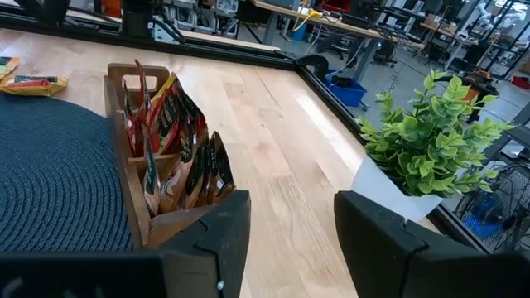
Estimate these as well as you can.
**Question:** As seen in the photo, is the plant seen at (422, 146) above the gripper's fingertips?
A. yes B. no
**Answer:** A

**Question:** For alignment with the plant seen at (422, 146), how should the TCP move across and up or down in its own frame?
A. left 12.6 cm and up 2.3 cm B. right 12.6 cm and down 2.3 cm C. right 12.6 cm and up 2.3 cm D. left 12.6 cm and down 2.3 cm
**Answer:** B

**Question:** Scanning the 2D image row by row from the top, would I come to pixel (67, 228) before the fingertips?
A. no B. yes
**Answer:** A

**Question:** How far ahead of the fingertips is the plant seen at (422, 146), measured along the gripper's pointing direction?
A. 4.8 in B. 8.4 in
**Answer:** A

